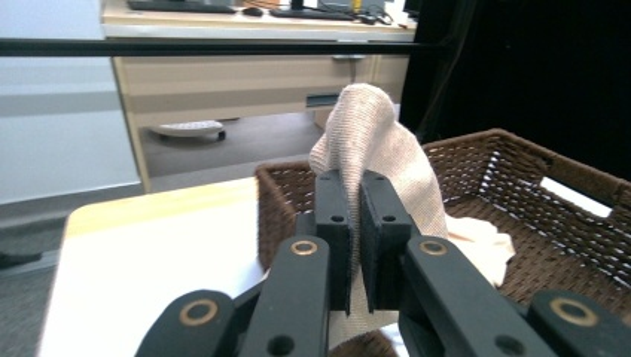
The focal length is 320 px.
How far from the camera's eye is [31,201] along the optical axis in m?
1.252

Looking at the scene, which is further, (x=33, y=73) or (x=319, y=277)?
(x=33, y=73)

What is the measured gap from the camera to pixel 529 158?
1.444ft

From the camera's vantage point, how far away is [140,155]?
138.1cm

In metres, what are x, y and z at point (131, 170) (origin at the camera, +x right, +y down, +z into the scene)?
(-0.792, -0.033, 1.390)

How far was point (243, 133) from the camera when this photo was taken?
6.918ft

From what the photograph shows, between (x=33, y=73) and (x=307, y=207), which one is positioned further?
(x=33, y=73)

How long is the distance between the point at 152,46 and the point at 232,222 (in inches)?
31.70

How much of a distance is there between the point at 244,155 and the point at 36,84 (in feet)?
3.137

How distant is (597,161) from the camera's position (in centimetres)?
108.1

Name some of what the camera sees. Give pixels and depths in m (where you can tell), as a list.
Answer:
- sock (372,142)
- basket (523,158): 0.448 m

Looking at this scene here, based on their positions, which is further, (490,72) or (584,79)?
(490,72)

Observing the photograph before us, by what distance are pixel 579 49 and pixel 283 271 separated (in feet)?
4.795

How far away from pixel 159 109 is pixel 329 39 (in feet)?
2.660

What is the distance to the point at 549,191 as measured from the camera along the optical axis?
42.4 cm

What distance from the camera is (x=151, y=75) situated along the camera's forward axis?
4.116ft

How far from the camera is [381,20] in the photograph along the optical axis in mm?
1747

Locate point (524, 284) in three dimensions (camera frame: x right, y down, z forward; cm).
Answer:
(24.2, 12.4, 36.8)
